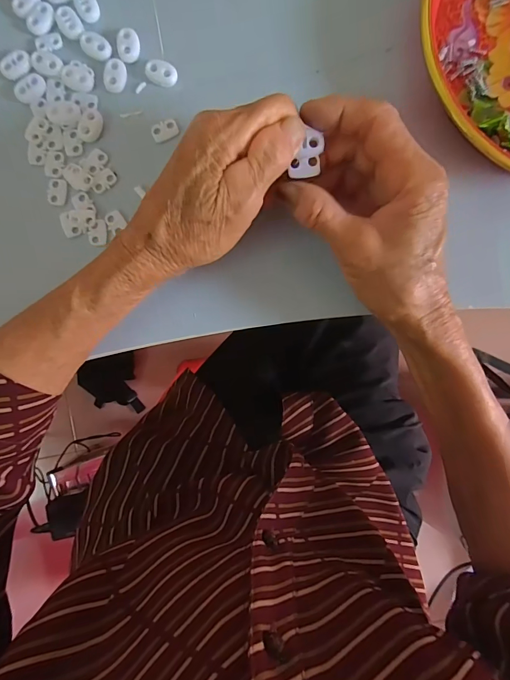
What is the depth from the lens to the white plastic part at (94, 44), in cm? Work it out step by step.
Edge pixels: (80, 37), (111, 55)
Real span parallel to the image plane ≈ 2.5 cm
Span in pixels = √((111 - 80)² + (55 - 37)²) = 36 px
Focal length ≈ 380 px
Depth = focal length · real span / span in pixels = 380 · 2.5 / 36 = 26.4 cm
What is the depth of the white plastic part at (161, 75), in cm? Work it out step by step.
Edge pixels: (144, 73), (177, 73)
Real span parallel to the image plane ≈ 2.3 cm
Span in pixels = 177 - 144 = 33 px
Depth = focal length · real span / span in pixels = 380 · 2.3 / 33 = 26.5 cm
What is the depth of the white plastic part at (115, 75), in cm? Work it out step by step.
Edge pixels: (115, 57), (115, 93)
Real span parallel to the image plane ≈ 2.5 cm
Span in pixels = 93 - 57 = 36 px
Depth = focal length · real span / span in pixels = 380 · 2.5 / 36 = 26.4 cm
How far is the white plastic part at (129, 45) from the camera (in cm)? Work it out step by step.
Edge pixels: (128, 27), (128, 64)
Real span parallel to the image plane ≈ 2.5 cm
Span in pixels = 64 - 27 = 37 px
Depth = focal length · real span / span in pixels = 380 · 2.5 / 37 = 25.7 cm
